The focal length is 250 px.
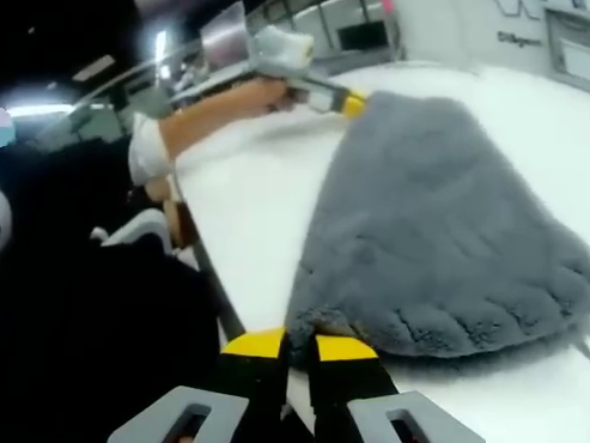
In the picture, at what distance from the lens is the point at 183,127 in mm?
355

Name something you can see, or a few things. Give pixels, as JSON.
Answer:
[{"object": "grey towel", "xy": [443, 234]}]

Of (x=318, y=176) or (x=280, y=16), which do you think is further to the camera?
(x=280, y=16)

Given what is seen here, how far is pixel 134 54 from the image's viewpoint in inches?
134.50

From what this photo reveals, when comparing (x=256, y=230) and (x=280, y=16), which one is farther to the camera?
(x=280, y=16)

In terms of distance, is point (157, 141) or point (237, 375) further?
point (157, 141)

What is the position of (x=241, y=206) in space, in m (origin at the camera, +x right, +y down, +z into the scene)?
(-0.054, -0.015, 0.251)

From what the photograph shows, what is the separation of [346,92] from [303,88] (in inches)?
2.52

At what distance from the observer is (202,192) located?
30.7 cm

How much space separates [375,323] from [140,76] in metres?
5.618

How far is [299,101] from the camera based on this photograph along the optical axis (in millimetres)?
334

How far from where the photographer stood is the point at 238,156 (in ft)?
1.235

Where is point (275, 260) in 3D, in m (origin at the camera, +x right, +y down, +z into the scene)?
(-0.013, 0.028, 0.178)

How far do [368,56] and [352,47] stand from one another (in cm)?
107.3

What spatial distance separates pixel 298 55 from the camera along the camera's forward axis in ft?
0.946

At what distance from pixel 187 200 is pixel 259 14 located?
6267mm

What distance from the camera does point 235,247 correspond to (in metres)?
0.202

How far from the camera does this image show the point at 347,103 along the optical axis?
1.061 ft
